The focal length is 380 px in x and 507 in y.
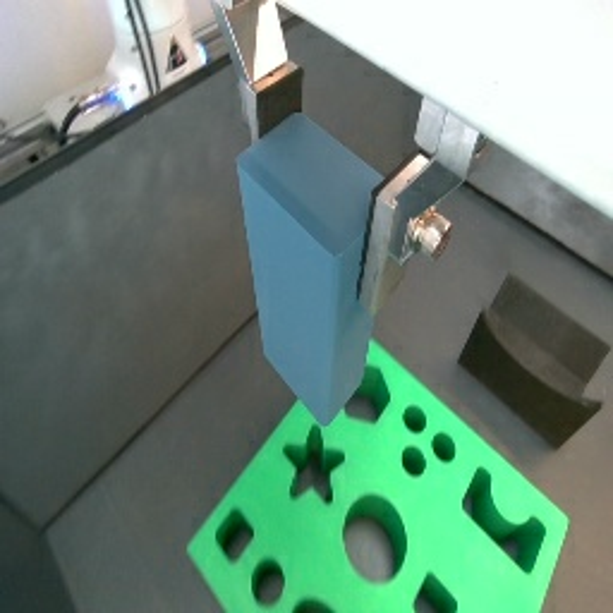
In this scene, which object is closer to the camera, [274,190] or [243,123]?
[274,190]

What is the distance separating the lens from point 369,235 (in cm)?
11.9

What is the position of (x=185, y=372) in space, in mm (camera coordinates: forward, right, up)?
(426, -129, -54)

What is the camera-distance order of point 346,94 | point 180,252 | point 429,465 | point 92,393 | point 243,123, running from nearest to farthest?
point 429,465 → point 92,393 → point 180,252 → point 243,123 → point 346,94

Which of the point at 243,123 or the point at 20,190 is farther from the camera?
the point at 243,123

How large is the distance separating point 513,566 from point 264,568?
0.203 m

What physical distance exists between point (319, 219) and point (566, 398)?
35.1cm

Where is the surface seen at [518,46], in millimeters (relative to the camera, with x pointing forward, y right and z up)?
(61, 36, 33)

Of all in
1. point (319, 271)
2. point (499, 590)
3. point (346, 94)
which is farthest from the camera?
point (346, 94)

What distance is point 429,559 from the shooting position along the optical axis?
0.301 meters

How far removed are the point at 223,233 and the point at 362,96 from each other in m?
0.268

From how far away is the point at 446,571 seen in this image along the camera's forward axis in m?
0.296

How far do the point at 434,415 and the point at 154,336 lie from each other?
296 mm

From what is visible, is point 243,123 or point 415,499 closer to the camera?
point 415,499

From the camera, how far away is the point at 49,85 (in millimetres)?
703

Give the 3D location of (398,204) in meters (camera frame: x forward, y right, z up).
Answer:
(0.107, 0.028, 0.022)

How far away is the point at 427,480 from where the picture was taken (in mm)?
330

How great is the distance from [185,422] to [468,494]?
29.7 cm

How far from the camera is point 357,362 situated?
18.4 centimetres

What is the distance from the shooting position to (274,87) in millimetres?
138

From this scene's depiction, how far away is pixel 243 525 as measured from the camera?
1.150 feet

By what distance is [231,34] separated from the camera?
0.126 m

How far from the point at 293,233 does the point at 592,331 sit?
0.496 metres
